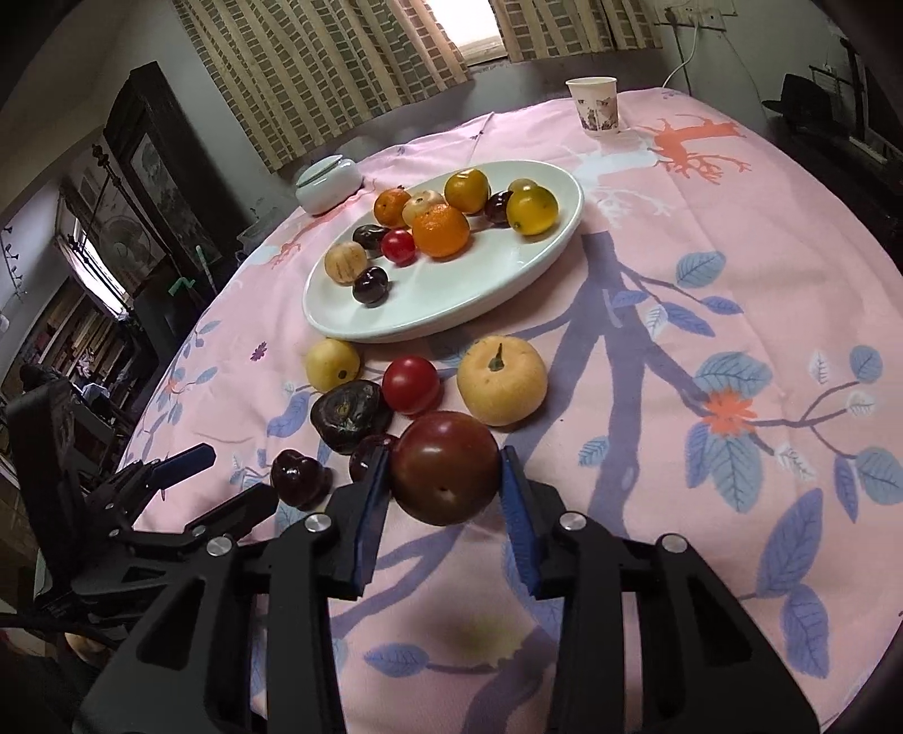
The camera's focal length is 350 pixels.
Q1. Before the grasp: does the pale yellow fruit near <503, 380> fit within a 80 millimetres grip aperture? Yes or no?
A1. yes

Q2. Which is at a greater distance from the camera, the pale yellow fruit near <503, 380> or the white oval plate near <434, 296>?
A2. The white oval plate is further.

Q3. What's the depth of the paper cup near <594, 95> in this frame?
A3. The depth is 0.317 metres.

